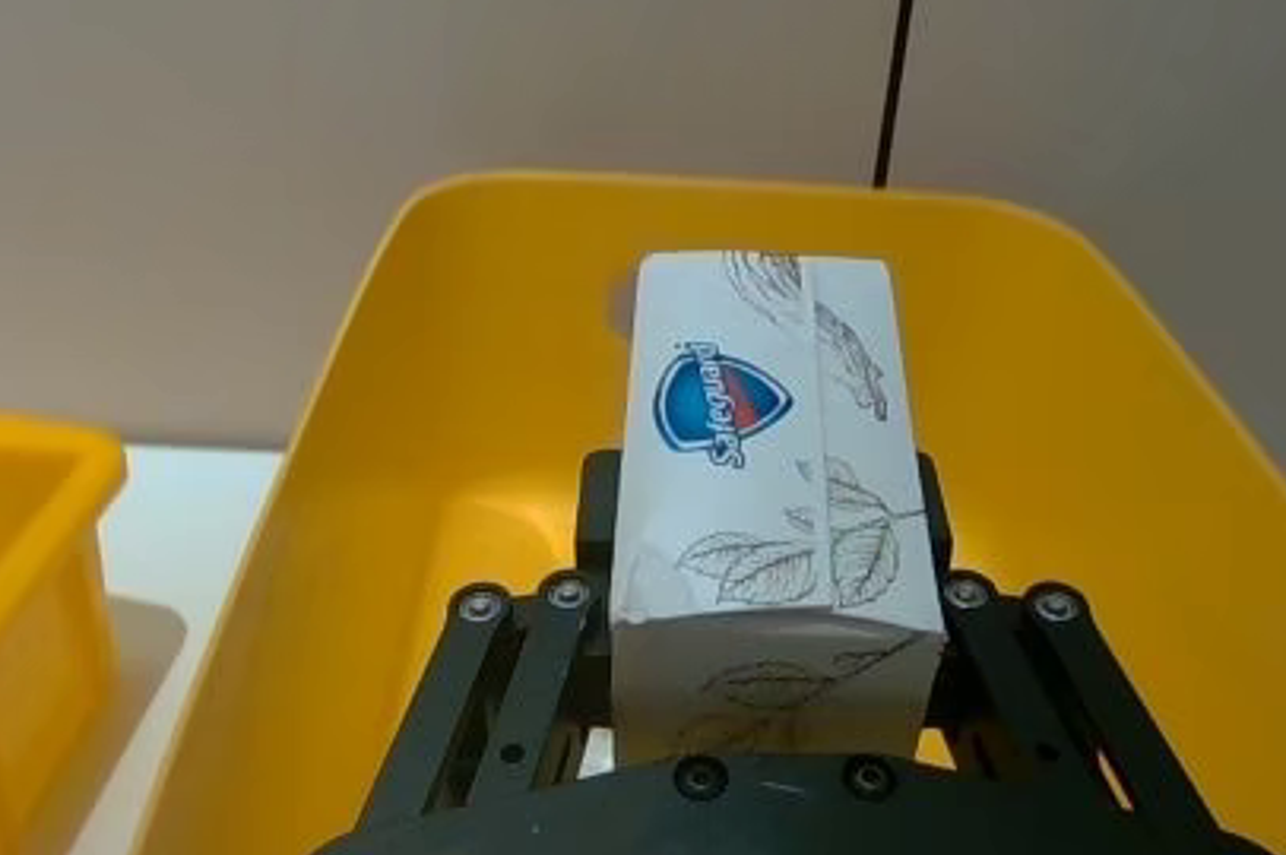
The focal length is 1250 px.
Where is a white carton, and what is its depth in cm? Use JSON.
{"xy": [780, 622], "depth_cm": 13.4}
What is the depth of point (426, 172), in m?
0.396
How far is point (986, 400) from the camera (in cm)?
40.1
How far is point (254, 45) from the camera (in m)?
0.375
